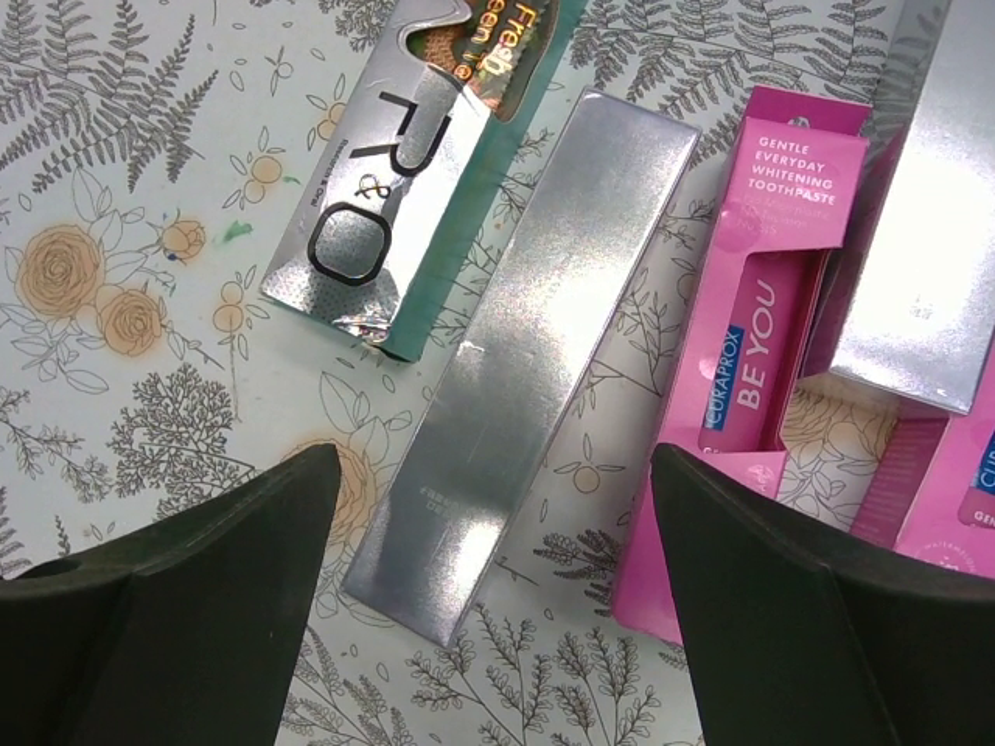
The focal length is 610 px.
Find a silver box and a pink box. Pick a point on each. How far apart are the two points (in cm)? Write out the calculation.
Silver box: pixel (616, 163), depth ≈ 17.7 cm
Pink box: pixel (796, 159), depth ≈ 18.1 cm
Difference across the image ≈ 5.5 cm
Depth difference = 18.1 − 17.7 = 0.4 cm
Straight-line distance = √(difference across the image² + depth difference²) = √(5.5² + 0.4²) = 5.5 cm
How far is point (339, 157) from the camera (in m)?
0.192
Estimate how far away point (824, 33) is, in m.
0.214
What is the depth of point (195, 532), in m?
0.089
